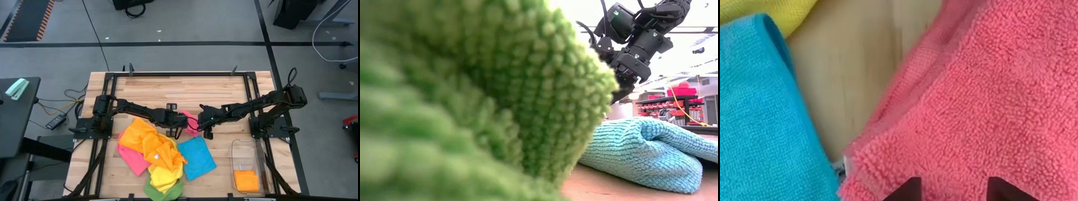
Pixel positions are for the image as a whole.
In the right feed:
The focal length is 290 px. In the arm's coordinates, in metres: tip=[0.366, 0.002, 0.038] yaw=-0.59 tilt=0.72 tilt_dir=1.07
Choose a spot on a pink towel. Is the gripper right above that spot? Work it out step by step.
Pink towel: at (1023, 110)
Where the gripper would land: (961, 192)
Error right in the image: about 0.030 m
Error up in the image: about 0.037 m
Image right, in the arm's axes = (cos(yaw), sin(yaw)) = (cos(-0.59), sin(-0.59)) = (0.831, -0.556)
Image up, in the arm's axes = (-sin(yaw), cos(yaw)) = (0.556, 0.831)
Move = error right * image right + error up * image up = 0.030 * (0.831, -0.556) + 0.037 * (0.556, 0.831) = (0.046, 0.014) m
Target = tip + move = (0.366, 0.002) + (0.046, 0.014) = (0.412, 0.016) m
Distance to move = sqrt(0.046^2 + 0.014^2) = 0.048 m
Lined up (within 0.02 m)? 0.048 >= 0.02, so no
